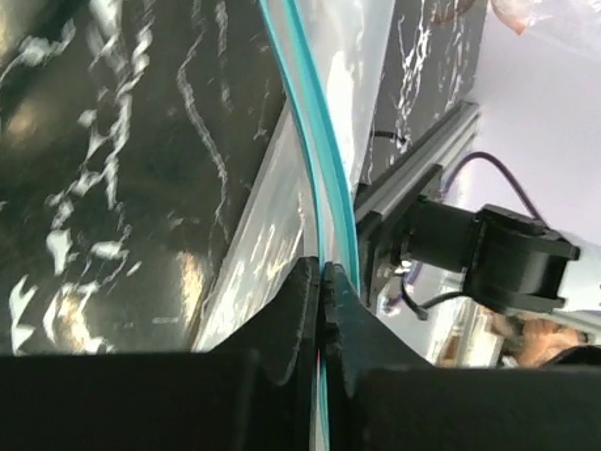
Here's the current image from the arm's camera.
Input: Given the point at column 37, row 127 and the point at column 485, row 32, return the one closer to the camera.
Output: the point at column 37, row 127
